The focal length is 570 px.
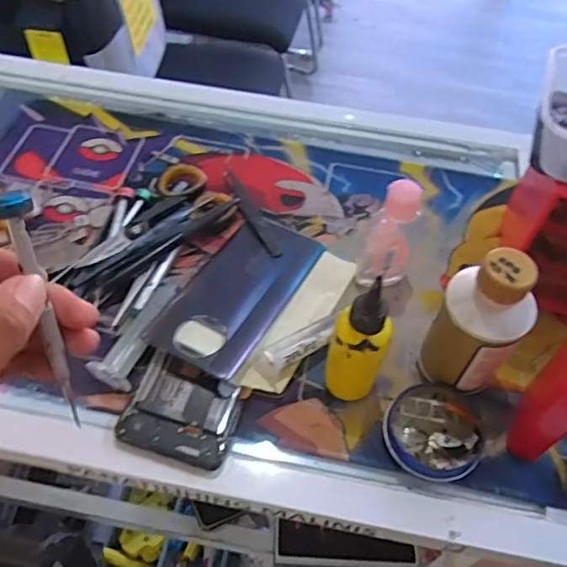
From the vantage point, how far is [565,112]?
0.390 metres

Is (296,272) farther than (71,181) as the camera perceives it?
No

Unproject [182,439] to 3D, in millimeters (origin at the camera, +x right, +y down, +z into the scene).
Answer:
(-67, 102, 374)

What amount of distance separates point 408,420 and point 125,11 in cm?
76.4

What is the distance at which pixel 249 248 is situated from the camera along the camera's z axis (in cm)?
46.6

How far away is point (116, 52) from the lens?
0.863 metres

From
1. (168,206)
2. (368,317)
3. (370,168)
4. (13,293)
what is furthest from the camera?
(370,168)

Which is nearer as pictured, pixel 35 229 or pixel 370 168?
pixel 35 229

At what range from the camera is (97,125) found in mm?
547

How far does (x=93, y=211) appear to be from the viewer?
485mm

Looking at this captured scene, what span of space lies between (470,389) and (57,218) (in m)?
0.355

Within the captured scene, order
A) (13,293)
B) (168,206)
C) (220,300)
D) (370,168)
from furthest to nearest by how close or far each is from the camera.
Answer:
(370,168), (168,206), (220,300), (13,293)

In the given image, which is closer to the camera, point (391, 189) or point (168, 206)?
point (391, 189)

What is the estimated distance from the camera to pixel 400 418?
1.262 ft

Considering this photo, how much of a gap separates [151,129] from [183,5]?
165.3 cm

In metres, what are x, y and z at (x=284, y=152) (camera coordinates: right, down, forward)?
(0.001, -0.124, 0.540)

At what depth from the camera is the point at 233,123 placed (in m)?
0.615

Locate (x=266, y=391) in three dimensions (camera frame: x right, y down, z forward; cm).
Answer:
(-1.2, 7.5, 39.4)

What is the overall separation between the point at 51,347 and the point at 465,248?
0.347m

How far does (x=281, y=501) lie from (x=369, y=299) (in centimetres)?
14.9

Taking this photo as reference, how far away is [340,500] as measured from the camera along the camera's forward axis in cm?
37.2

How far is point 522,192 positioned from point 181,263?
297mm

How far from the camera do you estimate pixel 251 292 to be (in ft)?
1.431
